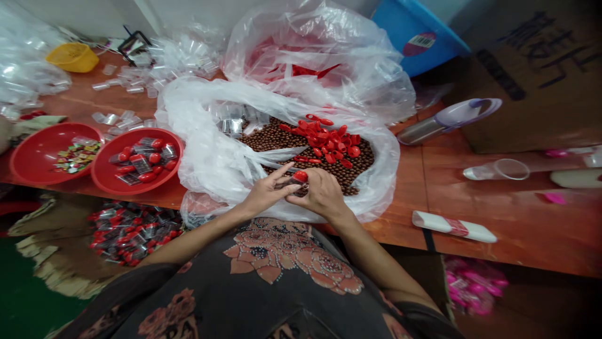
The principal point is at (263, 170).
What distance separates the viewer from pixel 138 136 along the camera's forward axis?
454mm

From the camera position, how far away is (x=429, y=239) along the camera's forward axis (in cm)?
37.3

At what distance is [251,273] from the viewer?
16.1cm

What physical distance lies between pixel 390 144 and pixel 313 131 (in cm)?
18.4

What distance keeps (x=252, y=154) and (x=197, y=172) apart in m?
0.152

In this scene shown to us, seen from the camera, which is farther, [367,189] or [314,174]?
[367,189]

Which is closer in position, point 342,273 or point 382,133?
point 342,273

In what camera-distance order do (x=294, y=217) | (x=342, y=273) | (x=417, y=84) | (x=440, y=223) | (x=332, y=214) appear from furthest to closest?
(x=417, y=84) → (x=440, y=223) → (x=294, y=217) → (x=332, y=214) → (x=342, y=273)

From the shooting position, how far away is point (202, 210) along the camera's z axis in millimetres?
384

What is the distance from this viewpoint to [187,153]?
1.089 feet

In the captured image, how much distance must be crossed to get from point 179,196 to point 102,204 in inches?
21.83

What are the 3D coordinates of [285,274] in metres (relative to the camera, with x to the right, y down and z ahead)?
(0.025, 0.156, 0.166)

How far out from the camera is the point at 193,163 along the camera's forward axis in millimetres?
329

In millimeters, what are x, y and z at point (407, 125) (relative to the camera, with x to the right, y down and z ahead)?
(467, -190, 479)

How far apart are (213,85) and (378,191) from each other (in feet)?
1.799

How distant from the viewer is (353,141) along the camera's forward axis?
40.5 centimetres

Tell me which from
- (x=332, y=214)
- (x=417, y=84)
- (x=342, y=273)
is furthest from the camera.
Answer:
(x=417, y=84)

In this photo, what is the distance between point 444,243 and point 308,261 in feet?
1.479

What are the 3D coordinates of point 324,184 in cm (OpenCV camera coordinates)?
(11.5, 3.6, 28.0)

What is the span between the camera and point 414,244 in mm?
366

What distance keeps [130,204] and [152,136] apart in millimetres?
422

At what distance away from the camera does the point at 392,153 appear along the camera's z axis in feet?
1.153
